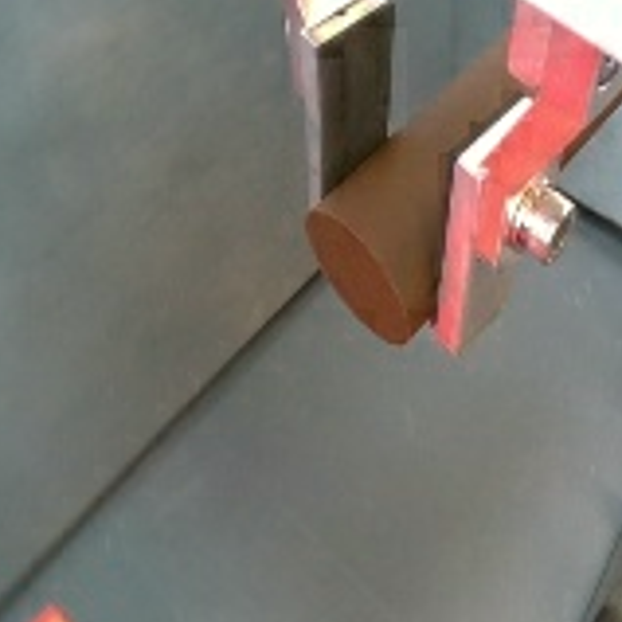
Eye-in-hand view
- distance from camera to the surface at (326, 52): 13.8 cm
- range the surface at (91, 134) to the surface at (459, 397): 21.6 cm
- camera depth of the surface at (588, 541): 28.7 cm
- distance between the surface at (506, 444) and the surface at (369, 584): 9.6 cm
